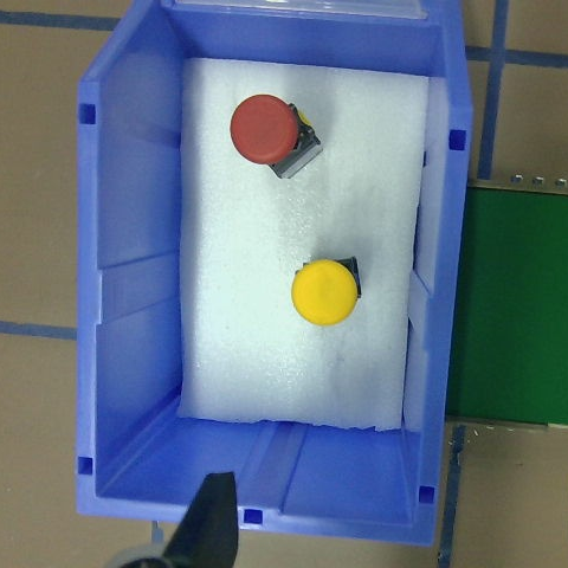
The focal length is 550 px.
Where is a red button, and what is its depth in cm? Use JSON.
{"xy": [263, 128], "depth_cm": 30.7}
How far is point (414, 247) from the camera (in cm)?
39.0
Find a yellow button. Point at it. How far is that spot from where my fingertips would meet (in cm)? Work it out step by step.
Where the fingertips would meet: at (399, 482), depth ~ 16.0 cm
Yellow button: at (327, 294), depth ~ 31.8 cm
Ahead = object depth - fingertip depth = 31.8 - 16.0 = 15.8 cm
Right of the fingertips ~ -3.0 cm
Down from the fingertips ~ -5.3 cm
Distance = sqrt(ahead**2 + right**2 + down**2) = sqrt(15.8**2 + (-3.0)**2 + (-5.3)**2) = 16.9 cm
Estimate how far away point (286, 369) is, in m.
0.404
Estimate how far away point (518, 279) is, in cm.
35.4
